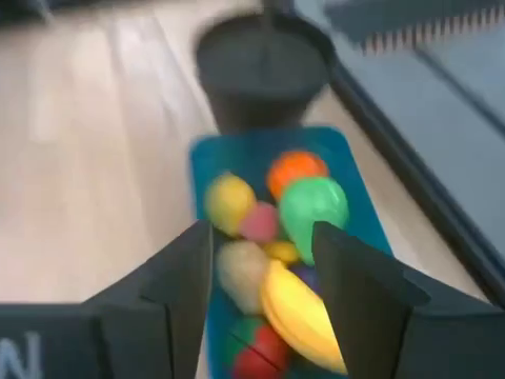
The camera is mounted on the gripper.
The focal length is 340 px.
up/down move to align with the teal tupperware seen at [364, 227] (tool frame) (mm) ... 59 down
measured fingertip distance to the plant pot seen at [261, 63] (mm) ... 232
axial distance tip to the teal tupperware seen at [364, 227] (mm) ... 126
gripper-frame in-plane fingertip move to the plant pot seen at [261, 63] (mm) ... 18 to the right, 53 up
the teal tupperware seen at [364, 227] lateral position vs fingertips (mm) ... 88 to the right
